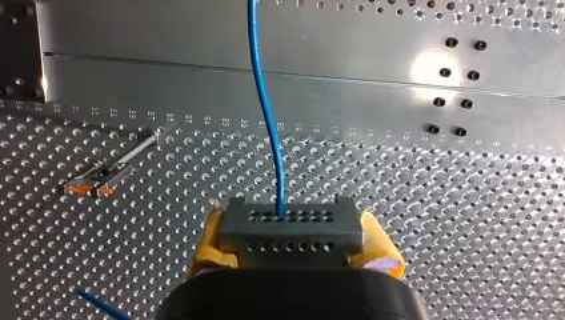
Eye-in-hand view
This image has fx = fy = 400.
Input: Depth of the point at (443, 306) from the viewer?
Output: ~51.2cm.
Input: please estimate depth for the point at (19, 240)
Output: ~48.2cm.
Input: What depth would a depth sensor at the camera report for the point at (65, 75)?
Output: ~42.0cm.
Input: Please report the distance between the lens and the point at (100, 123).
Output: ~43.6cm.
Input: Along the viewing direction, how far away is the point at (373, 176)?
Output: ~45.7cm.
